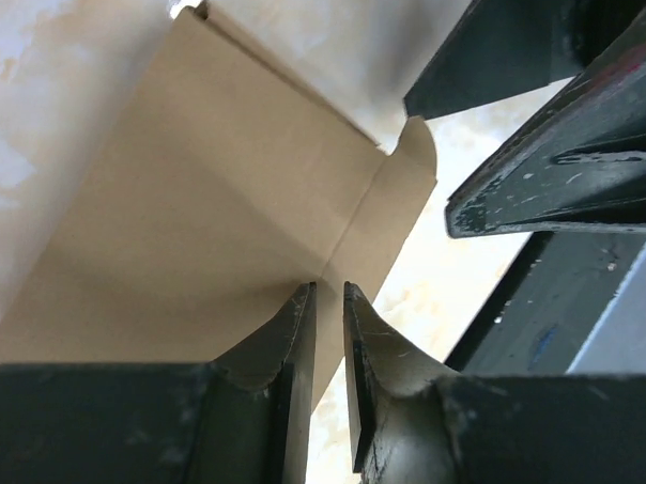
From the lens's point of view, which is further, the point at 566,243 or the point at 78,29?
the point at 566,243

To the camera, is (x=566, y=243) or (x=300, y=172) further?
(x=566, y=243)

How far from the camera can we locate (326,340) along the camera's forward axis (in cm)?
15.4

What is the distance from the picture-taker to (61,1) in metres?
0.13

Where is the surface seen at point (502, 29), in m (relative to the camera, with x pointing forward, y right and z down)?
(0.166, 0.072, -0.086)

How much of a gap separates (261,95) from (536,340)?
0.28 m

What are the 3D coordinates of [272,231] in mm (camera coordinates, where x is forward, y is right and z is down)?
(143, -17, -4)

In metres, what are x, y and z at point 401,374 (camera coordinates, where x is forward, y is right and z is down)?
(0.073, 0.014, 0.023)

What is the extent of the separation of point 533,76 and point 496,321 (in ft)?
0.55

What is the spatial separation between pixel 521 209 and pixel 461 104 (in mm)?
85

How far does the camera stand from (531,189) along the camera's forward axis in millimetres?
114

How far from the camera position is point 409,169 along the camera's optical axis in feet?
0.51

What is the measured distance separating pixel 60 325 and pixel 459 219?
12.3 centimetres

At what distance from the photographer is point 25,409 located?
32 millimetres

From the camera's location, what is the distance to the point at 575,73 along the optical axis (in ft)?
0.58

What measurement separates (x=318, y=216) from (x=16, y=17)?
11.0 centimetres

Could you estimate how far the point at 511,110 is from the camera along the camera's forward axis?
0.797 feet

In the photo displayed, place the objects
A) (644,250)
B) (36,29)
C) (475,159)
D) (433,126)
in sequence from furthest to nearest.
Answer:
(644,250) > (475,159) > (433,126) > (36,29)

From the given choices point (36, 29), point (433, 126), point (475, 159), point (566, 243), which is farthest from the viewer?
point (566, 243)

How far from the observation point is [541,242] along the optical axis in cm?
29.3

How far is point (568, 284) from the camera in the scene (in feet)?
1.04

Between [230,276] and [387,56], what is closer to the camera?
[230,276]

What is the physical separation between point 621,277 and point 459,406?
1.315 ft
